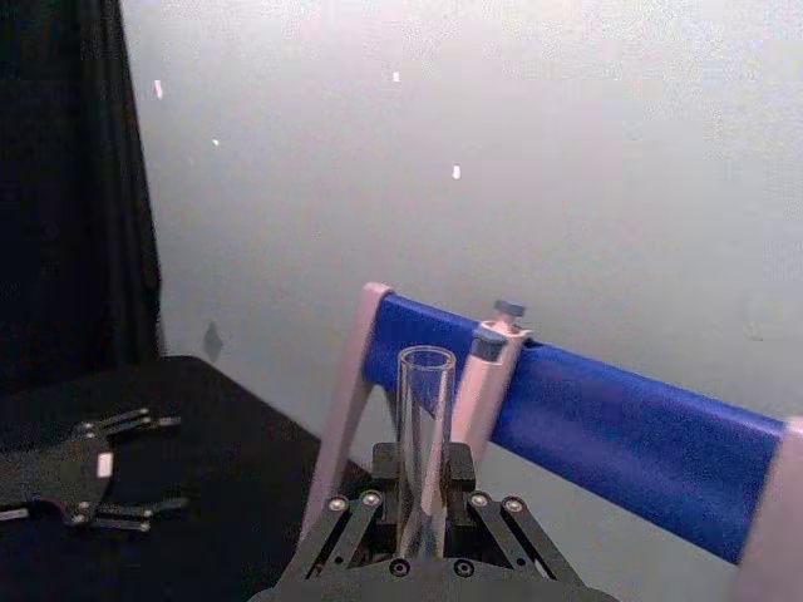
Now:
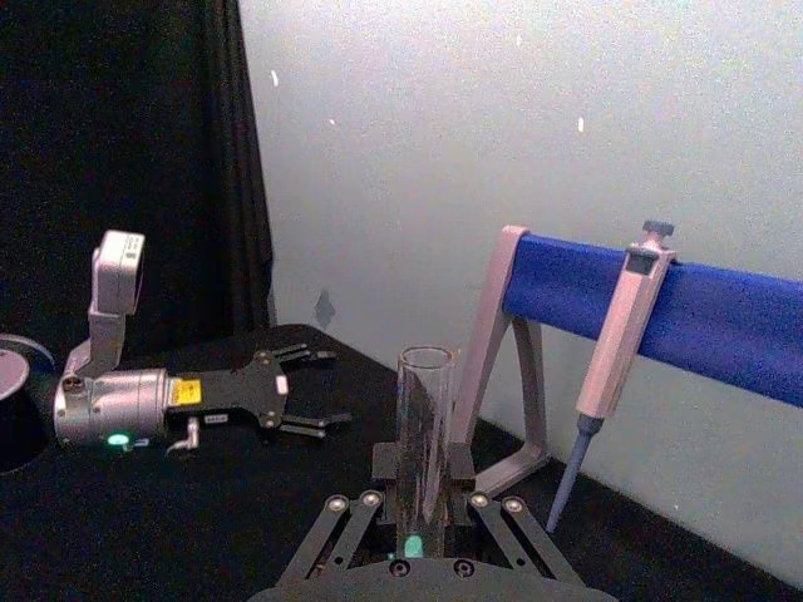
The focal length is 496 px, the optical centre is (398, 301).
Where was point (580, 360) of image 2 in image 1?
hidden
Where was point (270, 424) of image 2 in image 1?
[79, 519]
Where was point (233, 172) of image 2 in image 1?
[113, 188]
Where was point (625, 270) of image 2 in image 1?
[473, 355]
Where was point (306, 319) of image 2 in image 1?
[196, 350]
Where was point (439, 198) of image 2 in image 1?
[322, 235]
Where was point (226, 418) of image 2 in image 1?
[25, 512]
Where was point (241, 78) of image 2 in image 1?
[122, 85]
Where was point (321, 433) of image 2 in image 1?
[145, 525]
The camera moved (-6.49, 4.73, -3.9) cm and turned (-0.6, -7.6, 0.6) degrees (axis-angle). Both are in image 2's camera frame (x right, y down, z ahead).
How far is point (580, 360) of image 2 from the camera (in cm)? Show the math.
In image 1: hidden, so can't triangulate
Depth by eye ~ 52.2 cm
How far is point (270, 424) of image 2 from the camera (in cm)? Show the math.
In image 1: (79, 519)
Lens distortion: small
Without the rotation = (79, 519) rotated by (0.6, 7.6, -0.6) degrees = (168, 500)
Shift in x = 168 - 270 = -102 px
Pixels from centre = 168 - 398 = -230 px
Depth = (focal length * move right - pixels from centre * move ahead) / shift = (496 * (-6.49) - (-230) * (-3.9)) / (-102) = (-3219.04 - 897) / (-102) = -4116.04 / (-102) = 40.4 cm
